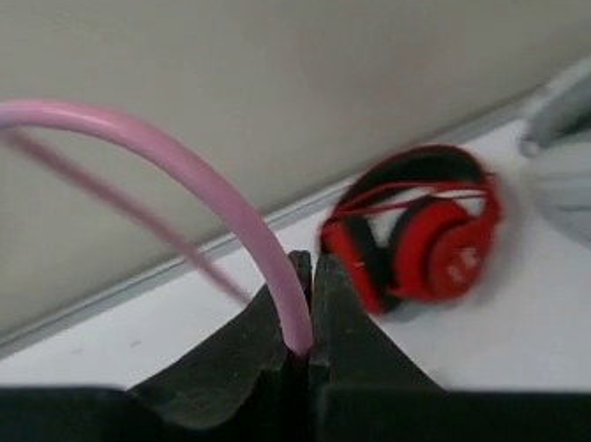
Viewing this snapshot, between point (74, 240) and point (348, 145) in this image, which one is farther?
point (74, 240)

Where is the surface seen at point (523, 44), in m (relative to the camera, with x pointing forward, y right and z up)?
(0.665, 0.226, 0.175)

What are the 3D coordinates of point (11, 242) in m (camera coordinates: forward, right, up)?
(0.800, -0.318, -0.023)

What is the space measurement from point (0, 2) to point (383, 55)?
343mm

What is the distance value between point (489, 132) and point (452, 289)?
21.9 centimetres

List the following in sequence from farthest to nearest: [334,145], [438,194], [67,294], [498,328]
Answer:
1. [67,294]
2. [334,145]
3. [438,194]
4. [498,328]

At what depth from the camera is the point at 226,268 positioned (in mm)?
757

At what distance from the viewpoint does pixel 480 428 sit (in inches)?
1.29

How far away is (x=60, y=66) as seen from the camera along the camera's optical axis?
641 millimetres

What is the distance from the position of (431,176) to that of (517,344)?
17.1 centimetres

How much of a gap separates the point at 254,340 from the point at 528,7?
62.4cm

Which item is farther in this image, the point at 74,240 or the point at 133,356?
the point at 74,240

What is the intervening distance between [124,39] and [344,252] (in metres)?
0.278

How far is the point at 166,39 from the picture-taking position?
631 mm

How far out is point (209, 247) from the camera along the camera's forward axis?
0.799 m

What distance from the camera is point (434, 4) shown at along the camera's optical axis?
0.626m

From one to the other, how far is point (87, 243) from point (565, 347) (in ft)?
1.761

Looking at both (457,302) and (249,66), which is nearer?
(457,302)

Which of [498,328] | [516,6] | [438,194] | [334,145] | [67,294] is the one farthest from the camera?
[67,294]

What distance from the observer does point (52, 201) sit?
760 millimetres

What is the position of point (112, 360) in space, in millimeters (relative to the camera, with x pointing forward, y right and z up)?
(754, -193, -146)

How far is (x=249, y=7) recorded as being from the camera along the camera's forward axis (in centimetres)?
61.3

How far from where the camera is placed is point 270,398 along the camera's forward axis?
77mm
